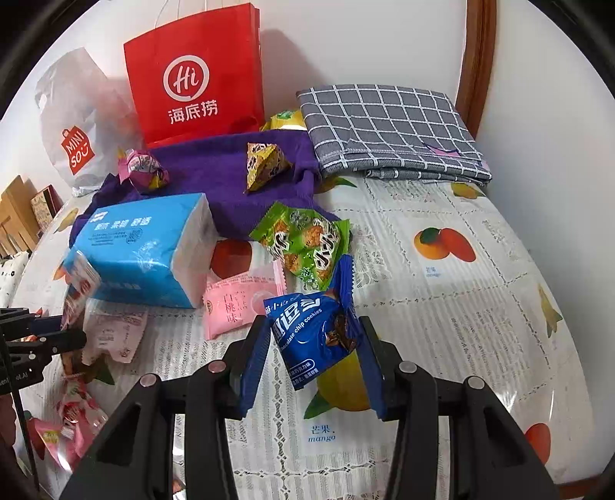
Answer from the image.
Work out whether pixel (x=294, y=228) or pixel (x=353, y=342) is the more distant one.
pixel (x=294, y=228)
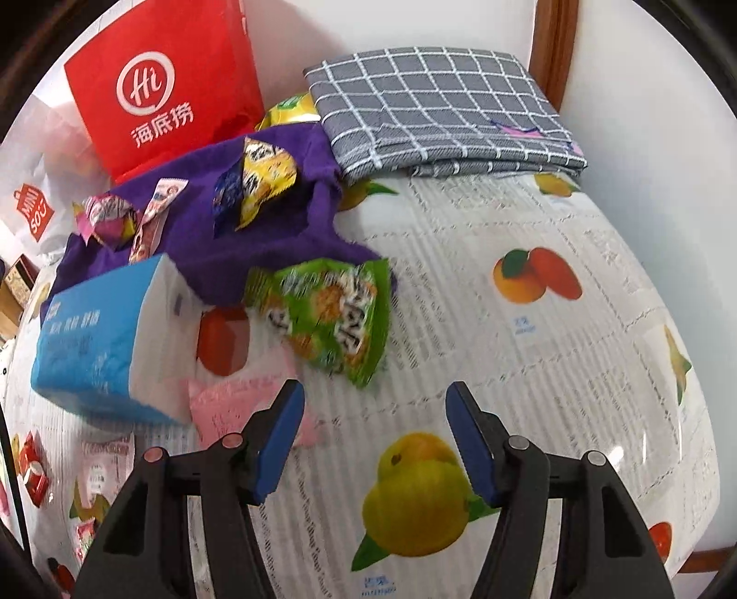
Work out whether pixel (x=543, y=498) or pixel (x=254, y=171) is the more distant one.
pixel (x=254, y=171)
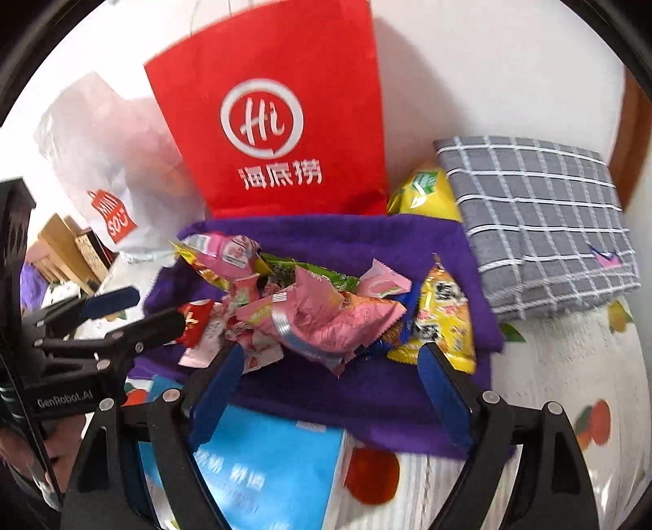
Work out whether pixel (x=516, y=286) or pixel (x=523, y=215) is the more distant one.
pixel (x=523, y=215)
